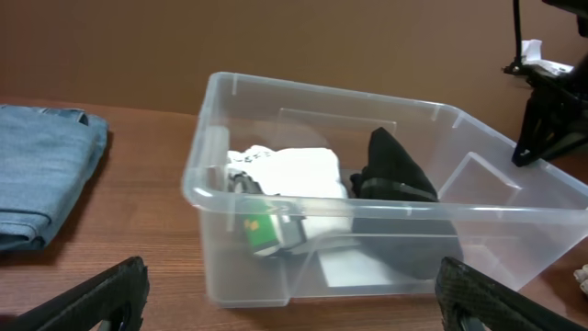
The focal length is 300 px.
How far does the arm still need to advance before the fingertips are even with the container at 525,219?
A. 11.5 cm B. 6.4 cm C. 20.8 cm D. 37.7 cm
A
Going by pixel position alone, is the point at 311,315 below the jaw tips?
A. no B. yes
B
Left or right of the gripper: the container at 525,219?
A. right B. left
A
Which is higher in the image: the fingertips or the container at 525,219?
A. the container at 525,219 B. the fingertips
A
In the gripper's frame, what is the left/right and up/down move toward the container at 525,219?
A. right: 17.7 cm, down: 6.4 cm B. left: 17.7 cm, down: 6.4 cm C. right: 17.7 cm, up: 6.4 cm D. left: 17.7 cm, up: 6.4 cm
A
